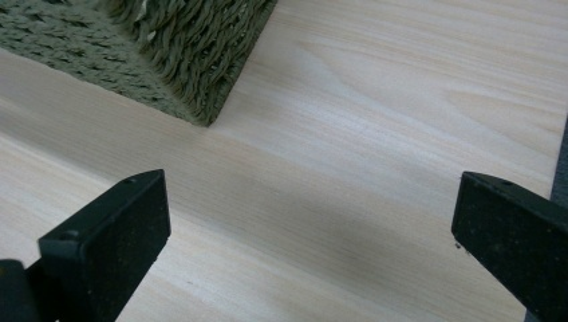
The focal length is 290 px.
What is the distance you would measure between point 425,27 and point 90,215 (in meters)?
0.183

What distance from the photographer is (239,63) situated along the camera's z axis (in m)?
0.164

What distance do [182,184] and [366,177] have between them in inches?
3.81

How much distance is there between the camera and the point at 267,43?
0.175 metres

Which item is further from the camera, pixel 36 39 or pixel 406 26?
pixel 406 26

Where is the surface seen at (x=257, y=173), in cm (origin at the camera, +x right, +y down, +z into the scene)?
(-1.4, 0.7, 15.4)

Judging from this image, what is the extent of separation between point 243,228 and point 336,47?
0.114 metres

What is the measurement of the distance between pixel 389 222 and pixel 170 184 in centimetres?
11.5

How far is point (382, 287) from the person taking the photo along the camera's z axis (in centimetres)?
13.3

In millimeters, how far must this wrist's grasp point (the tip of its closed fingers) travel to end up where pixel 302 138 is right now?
48

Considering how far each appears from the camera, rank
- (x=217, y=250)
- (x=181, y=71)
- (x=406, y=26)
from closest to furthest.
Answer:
(x=181, y=71), (x=217, y=250), (x=406, y=26)

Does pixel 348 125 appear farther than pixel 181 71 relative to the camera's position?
Yes

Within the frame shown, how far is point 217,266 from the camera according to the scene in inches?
5.66

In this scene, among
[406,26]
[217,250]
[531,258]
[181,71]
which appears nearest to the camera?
[531,258]

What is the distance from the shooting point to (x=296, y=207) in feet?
0.483

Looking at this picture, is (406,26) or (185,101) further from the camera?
(406,26)

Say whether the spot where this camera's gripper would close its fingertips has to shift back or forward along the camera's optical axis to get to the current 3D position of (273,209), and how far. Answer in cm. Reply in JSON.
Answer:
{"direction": "forward", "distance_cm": 3.6}

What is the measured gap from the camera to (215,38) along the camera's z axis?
134 mm

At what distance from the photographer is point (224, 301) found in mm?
139

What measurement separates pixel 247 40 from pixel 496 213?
14.2 centimetres

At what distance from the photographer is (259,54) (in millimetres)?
173

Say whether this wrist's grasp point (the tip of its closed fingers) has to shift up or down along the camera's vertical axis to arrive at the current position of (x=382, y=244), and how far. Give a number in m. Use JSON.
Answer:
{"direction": "down", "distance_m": 0.033}

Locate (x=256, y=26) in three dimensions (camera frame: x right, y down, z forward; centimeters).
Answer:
(-1.5, -7.7, 16.7)

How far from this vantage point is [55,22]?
0.106 metres

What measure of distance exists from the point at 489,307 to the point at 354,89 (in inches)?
4.76

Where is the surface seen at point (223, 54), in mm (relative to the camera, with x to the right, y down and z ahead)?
(-30, -53, 146)

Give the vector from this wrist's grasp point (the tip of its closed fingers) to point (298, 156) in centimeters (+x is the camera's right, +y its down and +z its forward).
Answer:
(-0.1, -0.9, 4.2)
